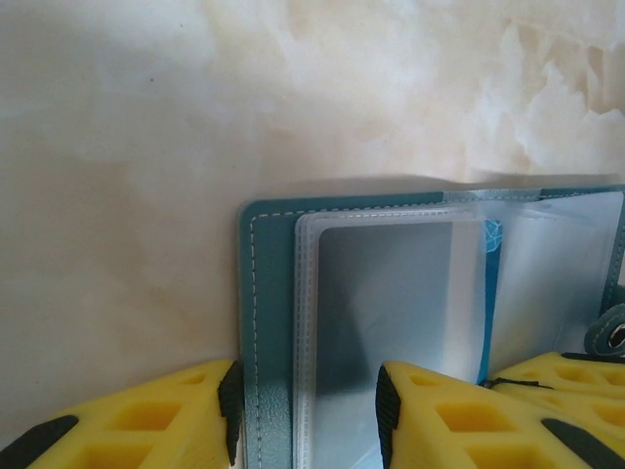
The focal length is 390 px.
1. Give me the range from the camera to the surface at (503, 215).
Measured from the camera, the surface at (503, 215) is 11.6 cm away.
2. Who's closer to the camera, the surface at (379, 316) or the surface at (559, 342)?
From the camera's viewpoint, the closer of the surface at (379, 316) and the surface at (559, 342) is the surface at (379, 316).
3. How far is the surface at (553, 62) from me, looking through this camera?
The estimated depth of the surface at (553, 62) from the camera is 12.2 cm.
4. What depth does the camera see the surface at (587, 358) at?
Relative to the camera, the surface at (587, 358) sits at a depth of 13.0 cm.
